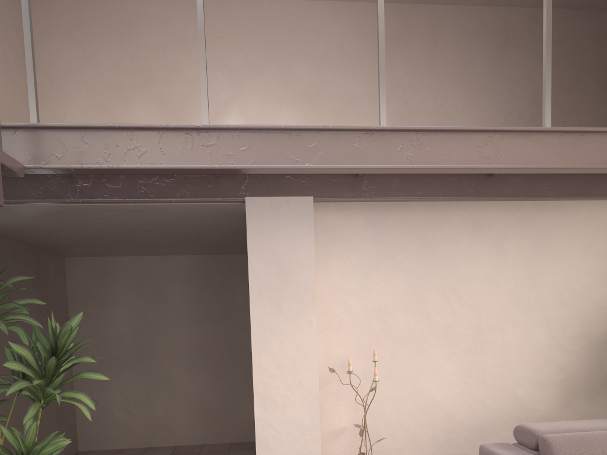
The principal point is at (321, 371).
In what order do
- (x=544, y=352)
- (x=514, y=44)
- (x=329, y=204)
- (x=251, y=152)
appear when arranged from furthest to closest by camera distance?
(x=514, y=44) > (x=544, y=352) > (x=329, y=204) > (x=251, y=152)

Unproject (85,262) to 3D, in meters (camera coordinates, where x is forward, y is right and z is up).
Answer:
(5.53, -2.43, 1.11)

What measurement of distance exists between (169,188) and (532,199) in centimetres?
230

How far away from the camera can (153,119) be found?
4927 mm

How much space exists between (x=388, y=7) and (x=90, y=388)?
4768mm

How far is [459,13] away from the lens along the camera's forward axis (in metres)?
5.14

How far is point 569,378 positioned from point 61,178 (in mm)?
3473

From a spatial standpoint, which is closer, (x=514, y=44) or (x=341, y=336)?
(x=341, y=336)

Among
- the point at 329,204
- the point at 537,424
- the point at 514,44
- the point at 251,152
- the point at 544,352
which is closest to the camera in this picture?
the point at 251,152

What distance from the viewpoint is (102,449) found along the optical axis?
571 centimetres

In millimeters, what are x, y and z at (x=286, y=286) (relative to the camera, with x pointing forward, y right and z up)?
(3209, -213, 505)

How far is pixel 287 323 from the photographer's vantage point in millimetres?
3229

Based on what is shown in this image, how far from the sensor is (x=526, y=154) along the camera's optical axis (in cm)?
277

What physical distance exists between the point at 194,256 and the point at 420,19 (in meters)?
3.17

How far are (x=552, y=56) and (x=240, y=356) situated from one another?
4.33 metres

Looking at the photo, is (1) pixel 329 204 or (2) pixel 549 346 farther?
(2) pixel 549 346

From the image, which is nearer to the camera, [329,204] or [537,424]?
[537,424]

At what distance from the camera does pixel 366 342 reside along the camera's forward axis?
3.48 m

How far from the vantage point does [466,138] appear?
2727 millimetres

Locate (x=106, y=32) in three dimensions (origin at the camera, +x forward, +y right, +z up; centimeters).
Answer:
(482, -193, 304)

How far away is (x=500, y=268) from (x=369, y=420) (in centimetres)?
132

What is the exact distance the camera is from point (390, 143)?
106 inches

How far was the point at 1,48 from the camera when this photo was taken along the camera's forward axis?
430 cm
